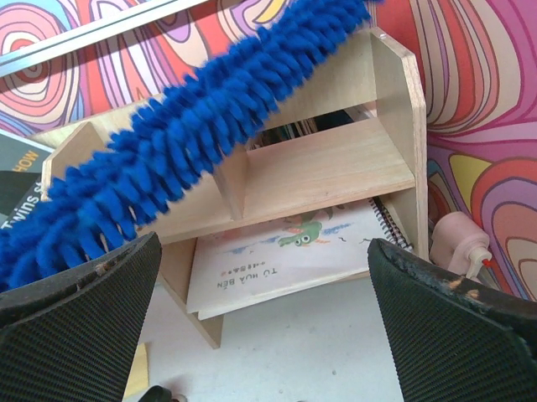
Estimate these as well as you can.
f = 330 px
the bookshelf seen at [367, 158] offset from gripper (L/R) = 11.3 centimeters to the right
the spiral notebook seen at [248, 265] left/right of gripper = left
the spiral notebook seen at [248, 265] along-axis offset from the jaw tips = 14.5 centimeters
